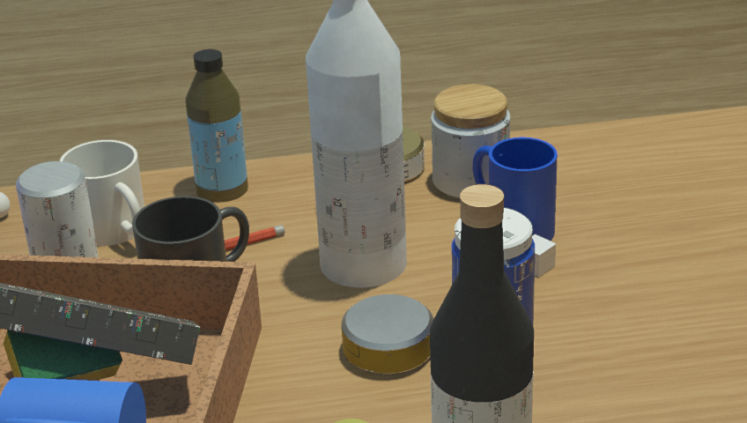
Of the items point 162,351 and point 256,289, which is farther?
point 256,289

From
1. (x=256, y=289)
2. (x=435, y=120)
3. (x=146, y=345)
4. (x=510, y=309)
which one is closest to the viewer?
(x=510, y=309)

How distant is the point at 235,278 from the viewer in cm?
134.3

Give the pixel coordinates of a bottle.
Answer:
(216, 131)

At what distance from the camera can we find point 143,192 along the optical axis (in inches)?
63.18

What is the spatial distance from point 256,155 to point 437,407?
6.983 ft

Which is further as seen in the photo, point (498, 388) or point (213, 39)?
point (213, 39)

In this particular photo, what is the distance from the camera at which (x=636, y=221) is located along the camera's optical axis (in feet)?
4.97

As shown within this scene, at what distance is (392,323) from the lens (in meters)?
1.32

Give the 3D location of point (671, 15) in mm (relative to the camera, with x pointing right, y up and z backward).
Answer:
(761, 500, -3692)

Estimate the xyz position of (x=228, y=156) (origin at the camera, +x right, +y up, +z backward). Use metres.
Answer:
(-0.156, 0.059, -1.554)

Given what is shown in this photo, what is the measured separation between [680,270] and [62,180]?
61.1 centimetres

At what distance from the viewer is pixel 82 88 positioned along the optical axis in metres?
3.47

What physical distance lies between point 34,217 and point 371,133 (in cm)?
33.5

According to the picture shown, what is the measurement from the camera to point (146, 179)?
1.63m

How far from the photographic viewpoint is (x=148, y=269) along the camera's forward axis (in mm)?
1349

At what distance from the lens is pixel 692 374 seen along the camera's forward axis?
129.7cm

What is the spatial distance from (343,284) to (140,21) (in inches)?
98.04

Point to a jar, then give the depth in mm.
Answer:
[465,133], 1517 mm
